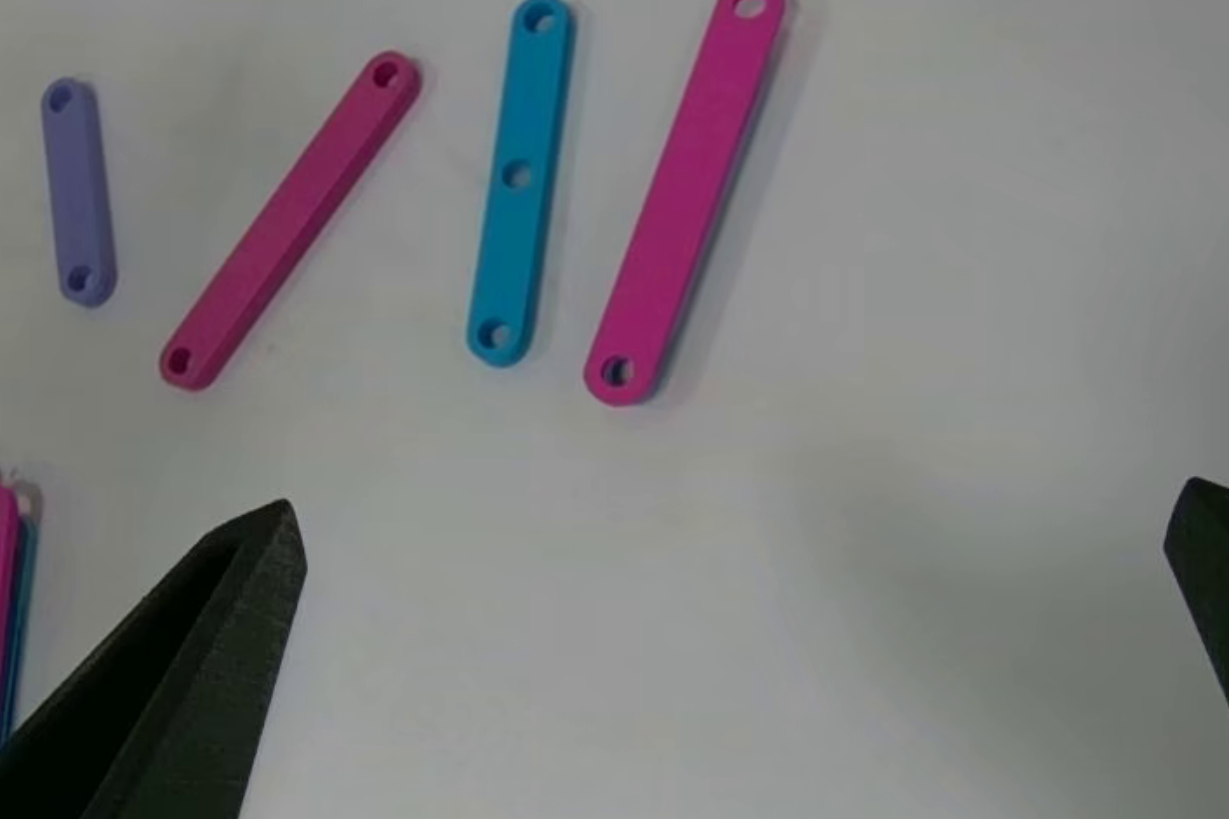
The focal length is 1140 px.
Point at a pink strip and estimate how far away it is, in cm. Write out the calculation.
Location: (358, 126)
Opposite edges: (174, 383), (407, 58)
Size in pixels = sqrt((407 - 174)^2 + (383 - 58)^2) = 400 px
Physical size ≈ 12.8 cm
Depth = focal length * physical size / size in pixels = 1140 * 12.8 / 400 = 36.5 cm
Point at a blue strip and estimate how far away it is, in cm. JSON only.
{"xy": [538, 73], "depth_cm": 34.2}
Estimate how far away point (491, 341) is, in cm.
33.6
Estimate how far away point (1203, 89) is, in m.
0.294
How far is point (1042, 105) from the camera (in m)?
0.305
